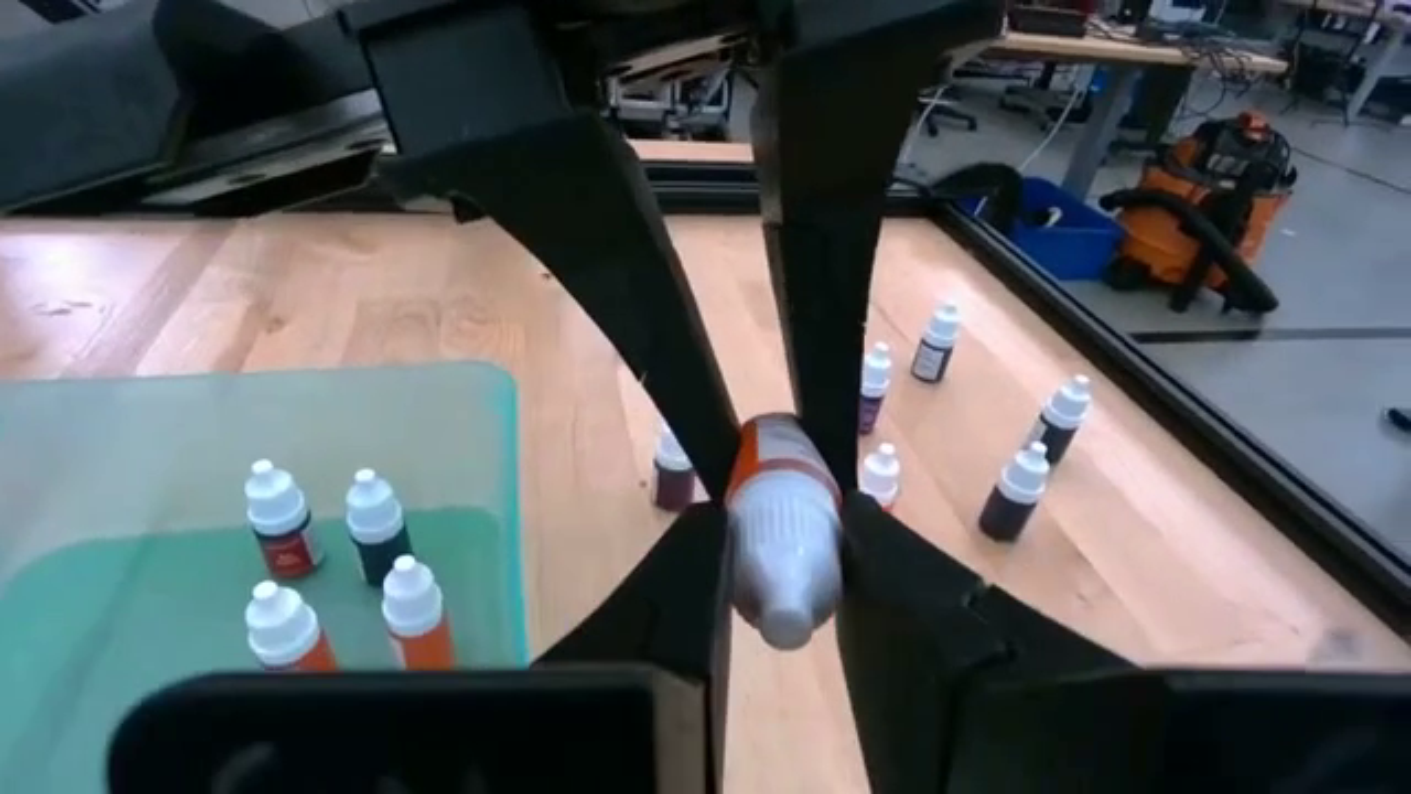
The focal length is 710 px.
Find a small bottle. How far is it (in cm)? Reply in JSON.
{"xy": [413, 614], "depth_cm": 21.5}
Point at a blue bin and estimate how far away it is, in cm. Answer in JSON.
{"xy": [1070, 245], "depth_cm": 247.1}
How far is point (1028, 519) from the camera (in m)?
0.309
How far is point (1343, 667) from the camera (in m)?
0.280
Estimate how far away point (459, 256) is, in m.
0.476
